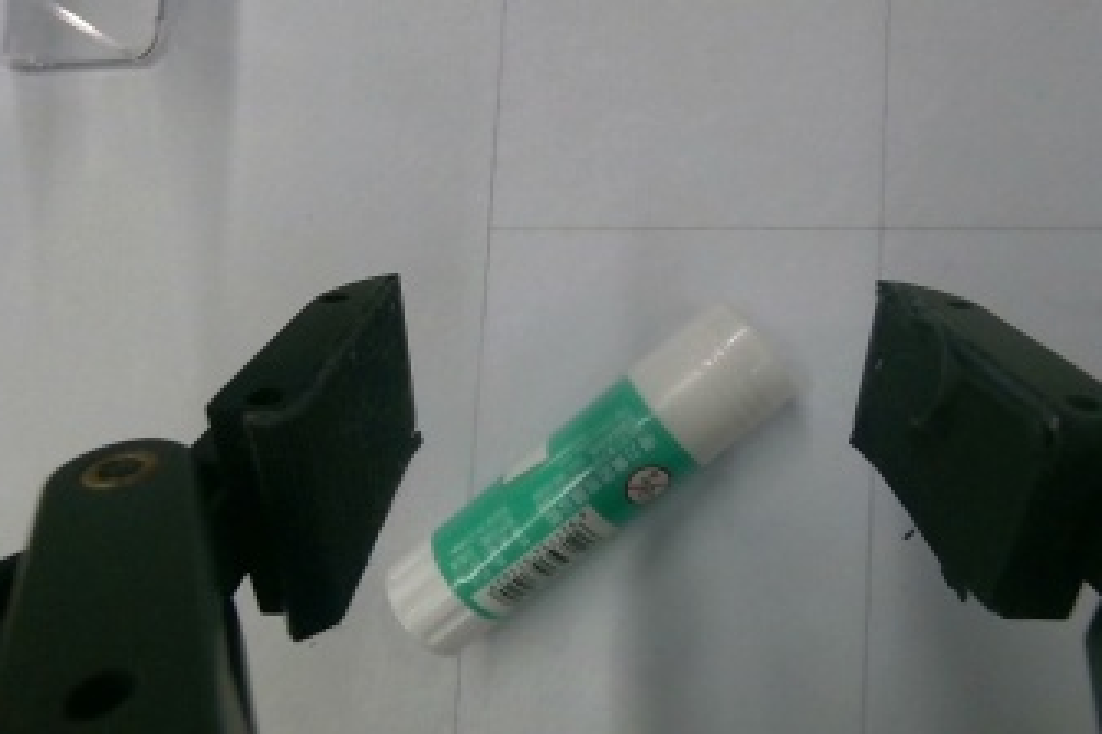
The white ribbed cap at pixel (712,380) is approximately 1 in in width.
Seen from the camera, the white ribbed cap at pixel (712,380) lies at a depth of 6 in.
